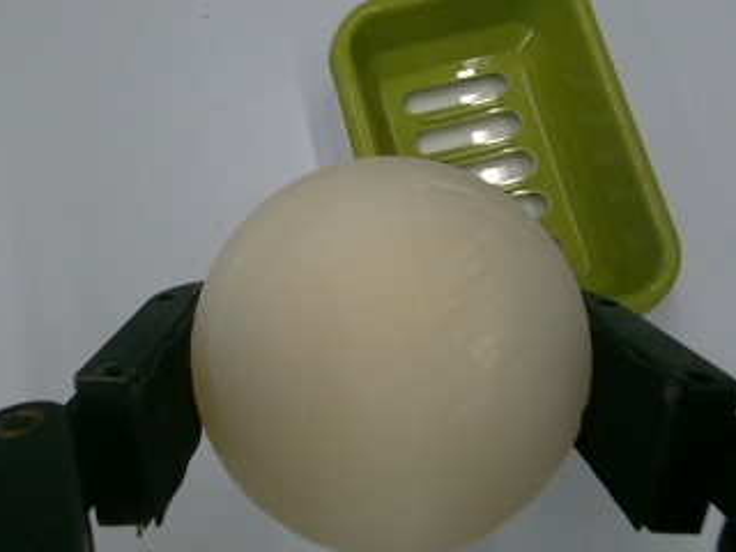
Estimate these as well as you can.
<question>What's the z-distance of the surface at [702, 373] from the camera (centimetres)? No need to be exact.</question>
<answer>7 cm</answer>
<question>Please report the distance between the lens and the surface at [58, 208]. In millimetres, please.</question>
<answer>198 mm</answer>
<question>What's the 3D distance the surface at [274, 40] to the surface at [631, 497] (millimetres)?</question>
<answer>209 mm</answer>
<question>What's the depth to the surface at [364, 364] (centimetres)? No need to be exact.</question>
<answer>7 cm</answer>
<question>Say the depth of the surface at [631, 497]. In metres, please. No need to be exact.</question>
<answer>0.08 m</answer>
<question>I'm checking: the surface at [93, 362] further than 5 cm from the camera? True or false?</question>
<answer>true</answer>
